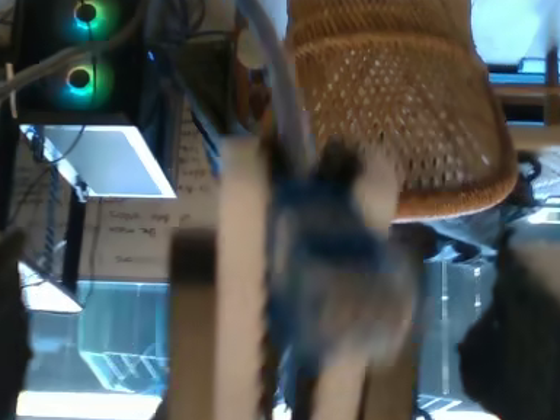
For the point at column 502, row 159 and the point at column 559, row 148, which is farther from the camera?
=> the point at column 559, row 148
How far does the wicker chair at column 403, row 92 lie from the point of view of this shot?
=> 152 cm
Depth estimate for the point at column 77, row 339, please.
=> 300 cm
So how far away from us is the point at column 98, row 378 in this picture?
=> 309 cm
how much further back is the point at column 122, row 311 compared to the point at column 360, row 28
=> 146 cm
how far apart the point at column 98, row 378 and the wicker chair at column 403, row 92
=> 195 cm
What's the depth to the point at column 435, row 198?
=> 139 cm
